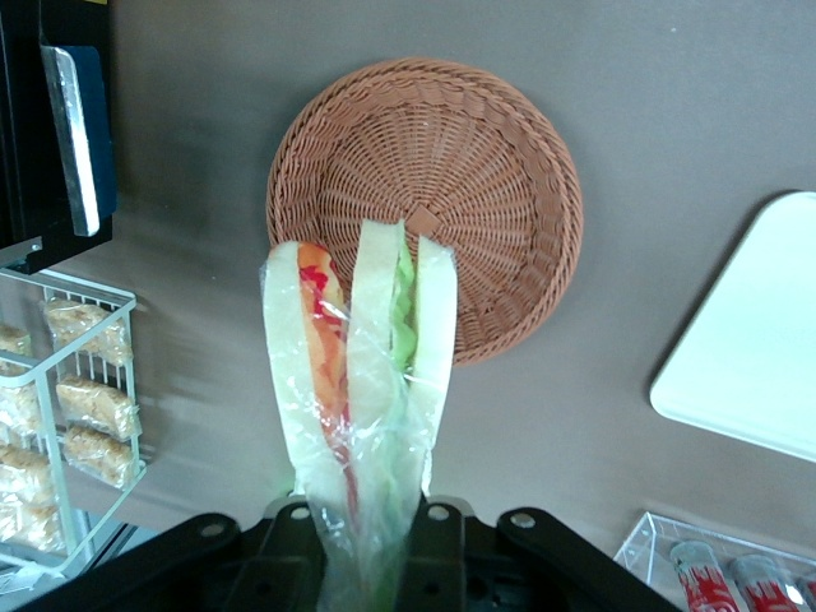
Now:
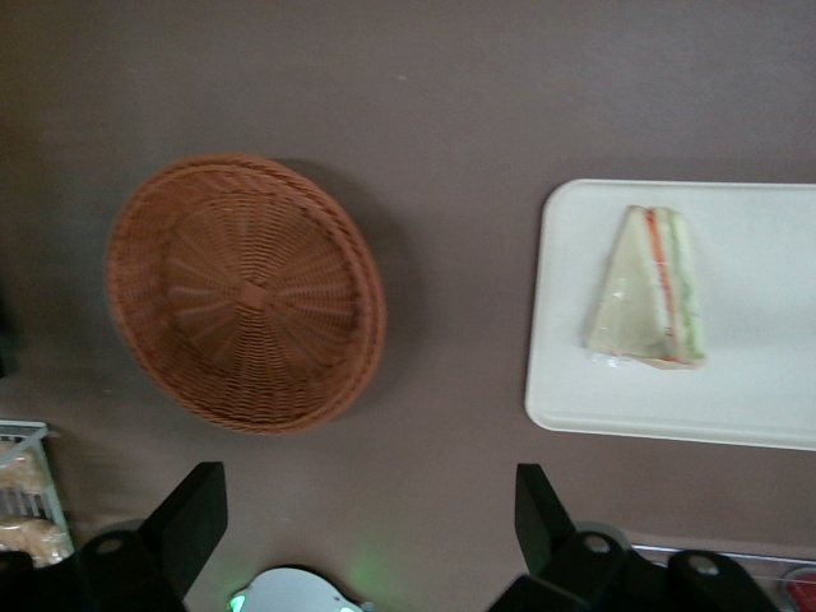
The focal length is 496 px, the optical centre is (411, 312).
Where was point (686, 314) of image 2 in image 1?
out of view
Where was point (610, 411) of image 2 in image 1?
[726, 411]
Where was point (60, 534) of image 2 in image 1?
[131, 407]
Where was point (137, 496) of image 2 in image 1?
[214, 386]
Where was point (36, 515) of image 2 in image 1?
[105, 382]
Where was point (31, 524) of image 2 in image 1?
[102, 391]
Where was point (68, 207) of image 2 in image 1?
[229, 68]
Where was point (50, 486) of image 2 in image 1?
[130, 359]
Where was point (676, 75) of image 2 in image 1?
out of view
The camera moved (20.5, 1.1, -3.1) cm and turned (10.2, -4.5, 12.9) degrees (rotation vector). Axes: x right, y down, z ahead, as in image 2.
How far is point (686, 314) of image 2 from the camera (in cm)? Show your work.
In image 1: out of view, so can't triangulate
Estimated depth ~ 41.5 cm
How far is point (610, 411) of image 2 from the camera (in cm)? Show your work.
In image 1: (726, 411)
Lens distortion: small
Without the rotation = (726, 411) rotated by (-10.2, 4.5, -12.9) degrees = (825, 428)
Disparity in x = 825 - 610 = 215 px
Pixels from centre = 825 - 411 = 414 px
Depth = (focal length * move right - pixels from centre * move ahead) / disparity = (496 * 20.5 - 414 * (-3.1)) / 215 = (10168 - (-1283.4)) / 215 = 11451.4 / 215 = 53.3 cm
